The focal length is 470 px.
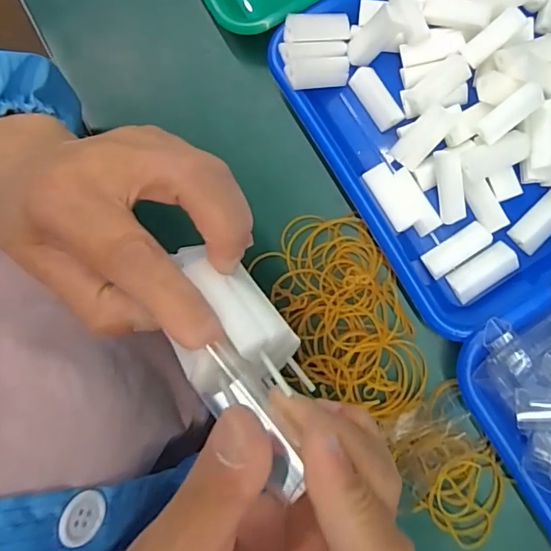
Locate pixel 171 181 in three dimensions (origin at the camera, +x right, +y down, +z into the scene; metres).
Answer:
(-0.035, -0.036, 0.177)

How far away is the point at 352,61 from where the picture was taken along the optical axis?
1.023 feet

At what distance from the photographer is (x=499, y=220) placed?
11.28 inches

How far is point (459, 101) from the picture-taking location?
29.1cm

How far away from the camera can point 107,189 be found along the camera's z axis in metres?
0.194

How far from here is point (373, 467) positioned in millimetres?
162

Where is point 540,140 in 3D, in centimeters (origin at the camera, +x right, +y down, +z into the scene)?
(17.3, -8.7, 27.2)

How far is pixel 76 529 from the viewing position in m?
0.248

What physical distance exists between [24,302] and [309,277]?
153mm

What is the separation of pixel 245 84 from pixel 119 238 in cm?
21.8

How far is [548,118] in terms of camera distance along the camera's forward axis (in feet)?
0.873

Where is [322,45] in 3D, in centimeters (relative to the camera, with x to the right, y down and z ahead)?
(3.3, -16.0, 30.4)

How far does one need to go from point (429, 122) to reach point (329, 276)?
0.121 metres

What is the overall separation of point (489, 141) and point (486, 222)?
53 millimetres

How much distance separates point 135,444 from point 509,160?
0.880ft

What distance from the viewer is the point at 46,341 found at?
259mm

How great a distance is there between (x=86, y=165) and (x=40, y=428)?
12.0cm

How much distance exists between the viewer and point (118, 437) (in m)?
0.276
